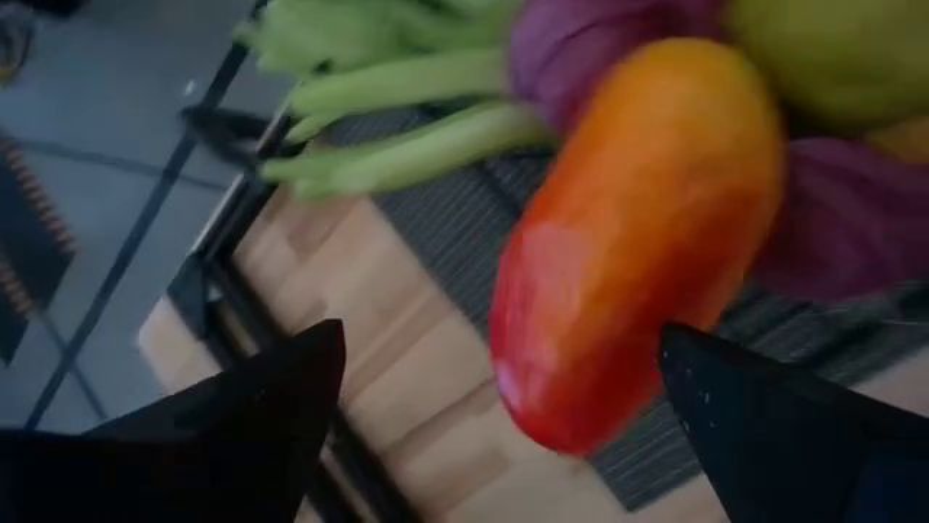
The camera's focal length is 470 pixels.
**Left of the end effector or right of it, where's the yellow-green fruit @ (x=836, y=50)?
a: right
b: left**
a

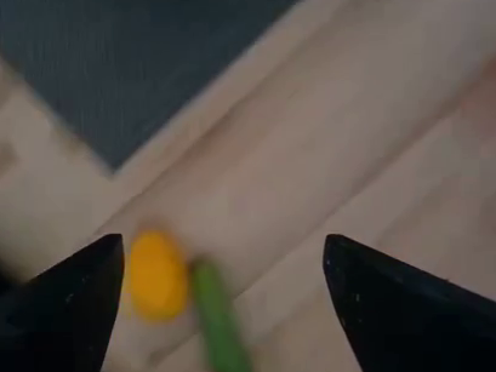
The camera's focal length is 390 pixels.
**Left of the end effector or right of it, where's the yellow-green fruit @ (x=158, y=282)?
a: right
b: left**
b

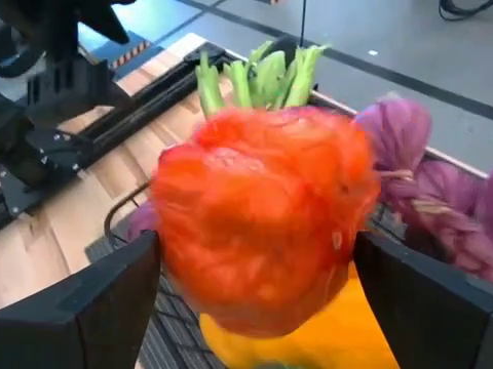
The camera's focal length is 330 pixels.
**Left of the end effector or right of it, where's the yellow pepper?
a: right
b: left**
a

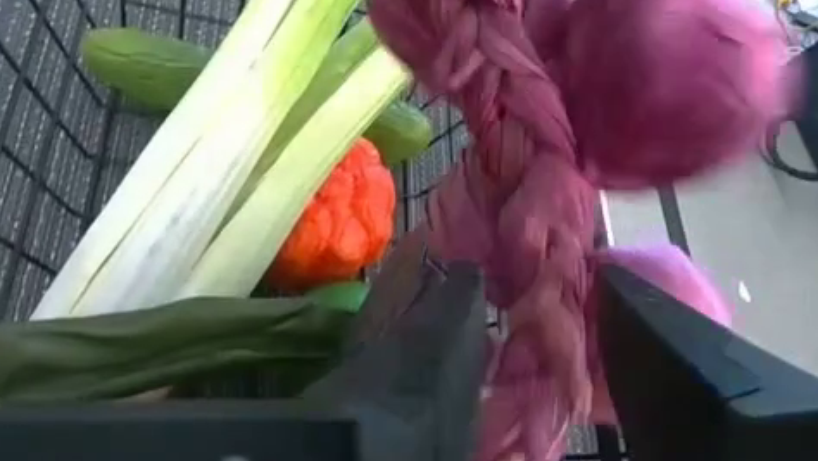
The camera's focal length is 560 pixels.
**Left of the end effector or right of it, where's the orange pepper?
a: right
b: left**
b

